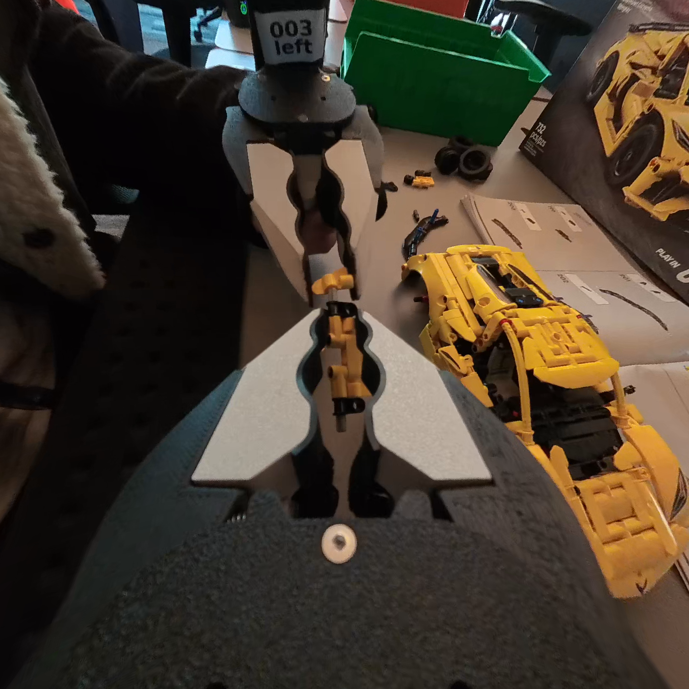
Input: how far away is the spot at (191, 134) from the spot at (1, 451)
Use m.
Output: about 0.265 metres
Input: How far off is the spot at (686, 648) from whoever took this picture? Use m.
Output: about 0.174 metres
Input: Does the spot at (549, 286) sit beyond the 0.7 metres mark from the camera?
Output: no
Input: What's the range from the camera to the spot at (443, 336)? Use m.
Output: about 0.226 metres
